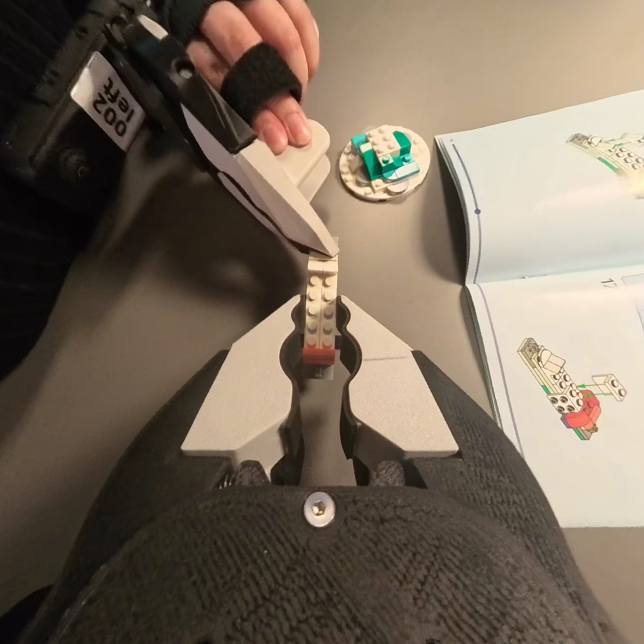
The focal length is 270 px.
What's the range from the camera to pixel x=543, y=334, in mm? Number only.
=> 150
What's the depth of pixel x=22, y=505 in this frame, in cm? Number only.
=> 16.8
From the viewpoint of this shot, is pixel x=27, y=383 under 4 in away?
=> No.
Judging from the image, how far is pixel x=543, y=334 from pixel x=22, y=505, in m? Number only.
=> 0.327
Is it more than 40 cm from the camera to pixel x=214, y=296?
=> No.
